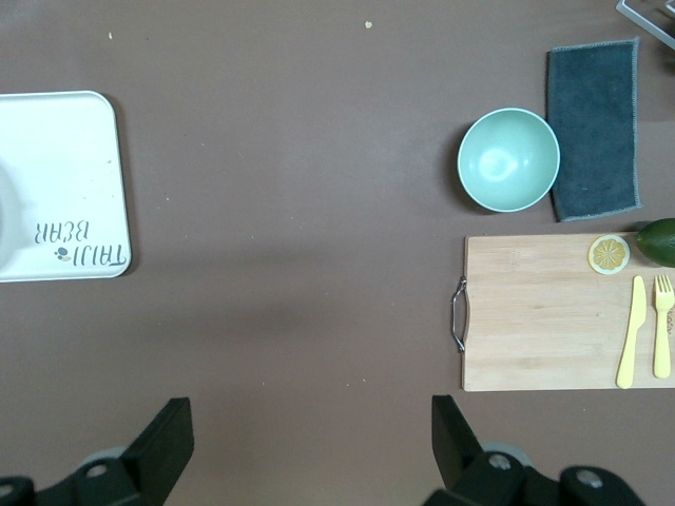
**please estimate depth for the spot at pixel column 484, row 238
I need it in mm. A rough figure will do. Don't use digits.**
Five hundred eighty-seven millimetres.

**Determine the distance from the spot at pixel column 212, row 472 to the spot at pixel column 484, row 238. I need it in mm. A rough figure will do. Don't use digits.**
Five hundred sixty-six millimetres.

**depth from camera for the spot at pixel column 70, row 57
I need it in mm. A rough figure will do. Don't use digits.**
Five hundred seventy millimetres.

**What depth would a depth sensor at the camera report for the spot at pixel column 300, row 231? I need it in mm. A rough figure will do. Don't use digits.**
Five hundred ninety-nine millimetres.

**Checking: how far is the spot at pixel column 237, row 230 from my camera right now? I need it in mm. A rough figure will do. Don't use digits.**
Six hundred millimetres.

